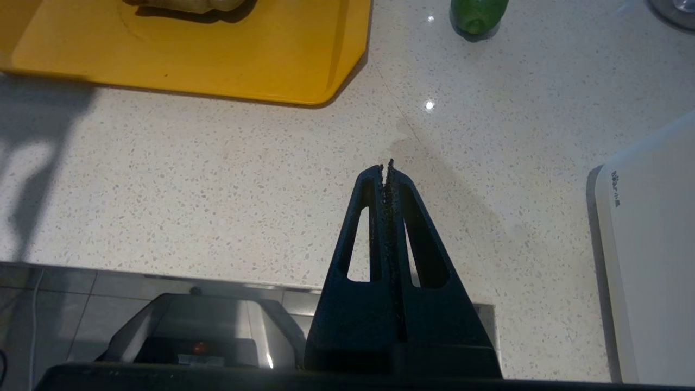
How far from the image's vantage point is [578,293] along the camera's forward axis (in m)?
0.32

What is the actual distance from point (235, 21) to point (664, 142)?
0.44 metres

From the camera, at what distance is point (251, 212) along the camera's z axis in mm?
332

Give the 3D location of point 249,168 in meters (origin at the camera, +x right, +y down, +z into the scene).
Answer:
(-0.099, -0.028, 0.349)

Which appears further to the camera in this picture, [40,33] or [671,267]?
[40,33]

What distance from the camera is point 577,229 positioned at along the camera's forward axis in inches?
13.32

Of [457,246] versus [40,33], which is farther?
[40,33]

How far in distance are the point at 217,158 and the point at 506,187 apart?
29.2 cm

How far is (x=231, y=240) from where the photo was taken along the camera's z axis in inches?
12.71

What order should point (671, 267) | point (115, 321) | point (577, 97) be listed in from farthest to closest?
point (115, 321)
point (577, 97)
point (671, 267)

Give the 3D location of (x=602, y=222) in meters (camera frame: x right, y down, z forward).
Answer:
(0.232, 0.024, 0.316)

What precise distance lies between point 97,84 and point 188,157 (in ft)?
0.47

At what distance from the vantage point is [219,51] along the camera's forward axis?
0.40 metres

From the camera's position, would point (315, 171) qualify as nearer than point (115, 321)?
Yes

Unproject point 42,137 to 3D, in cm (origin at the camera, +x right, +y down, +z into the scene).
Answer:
(-31.4, -5.9, 35.3)

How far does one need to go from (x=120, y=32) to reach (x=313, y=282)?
36.8cm

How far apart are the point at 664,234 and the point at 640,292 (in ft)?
0.16

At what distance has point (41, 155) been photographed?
34.5 cm

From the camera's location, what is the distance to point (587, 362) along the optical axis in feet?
0.98

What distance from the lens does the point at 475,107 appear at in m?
0.38

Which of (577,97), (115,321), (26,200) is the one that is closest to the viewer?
(26,200)

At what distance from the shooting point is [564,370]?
0.29m

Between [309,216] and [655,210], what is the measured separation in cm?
28.3
